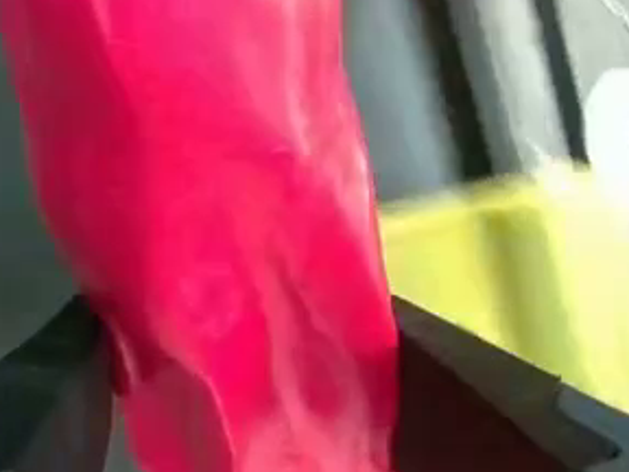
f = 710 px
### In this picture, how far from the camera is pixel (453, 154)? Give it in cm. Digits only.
35.7

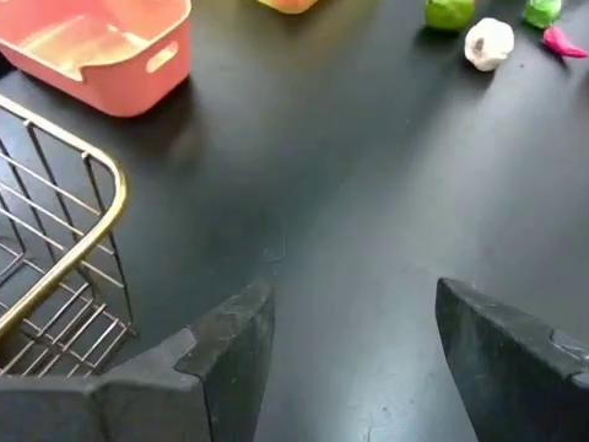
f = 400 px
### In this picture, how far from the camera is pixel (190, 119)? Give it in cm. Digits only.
32.5

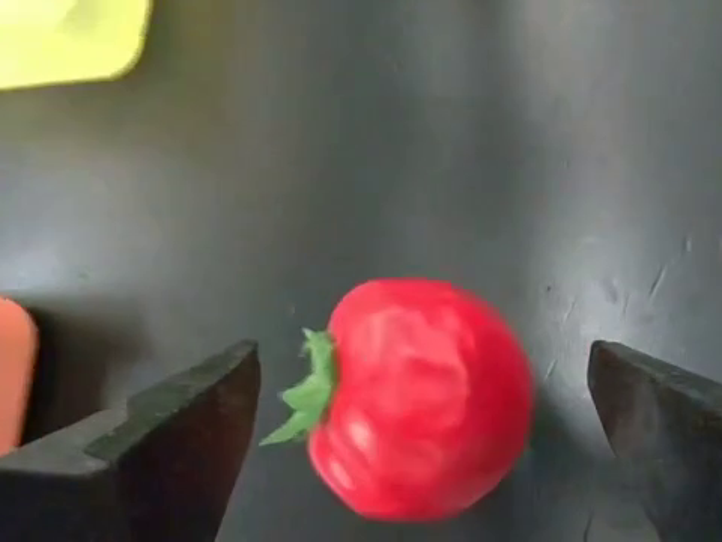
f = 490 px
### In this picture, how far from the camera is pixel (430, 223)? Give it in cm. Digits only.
19.3

